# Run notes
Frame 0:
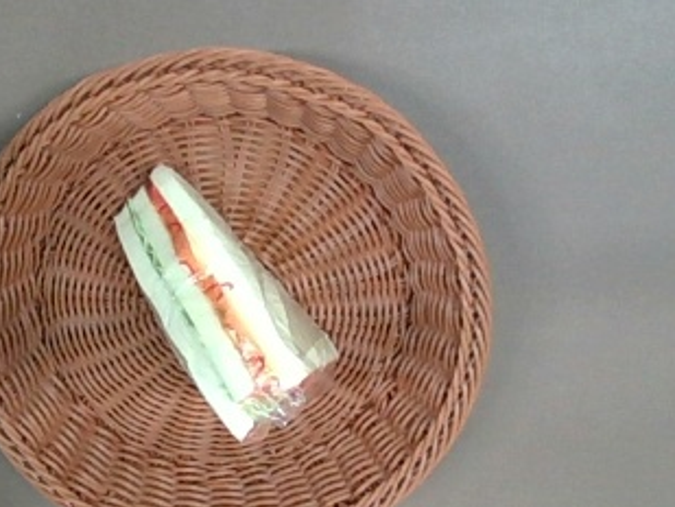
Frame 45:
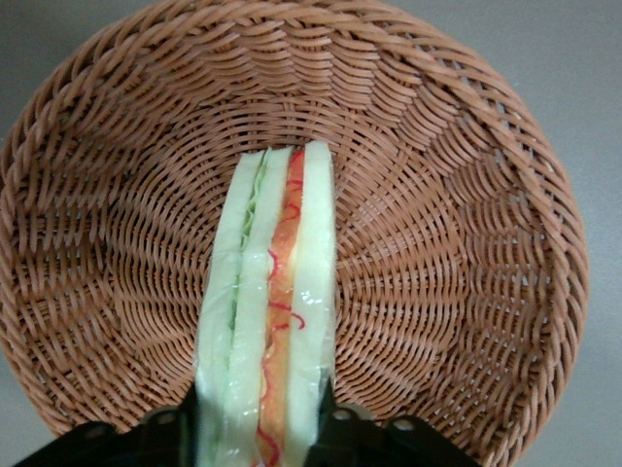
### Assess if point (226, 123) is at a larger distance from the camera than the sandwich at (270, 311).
Yes

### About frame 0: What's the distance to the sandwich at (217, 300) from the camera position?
Around 41.2 cm

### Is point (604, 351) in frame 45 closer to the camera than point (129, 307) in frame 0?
Yes

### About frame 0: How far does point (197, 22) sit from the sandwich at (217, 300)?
Around 16.3 cm

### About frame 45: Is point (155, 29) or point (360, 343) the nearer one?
Point (155, 29)

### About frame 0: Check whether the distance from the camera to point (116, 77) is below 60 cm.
Yes

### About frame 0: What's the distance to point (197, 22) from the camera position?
Around 46.7 cm

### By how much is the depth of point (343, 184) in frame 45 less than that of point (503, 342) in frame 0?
32.7 cm

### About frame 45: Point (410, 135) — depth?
Around 19.0 cm

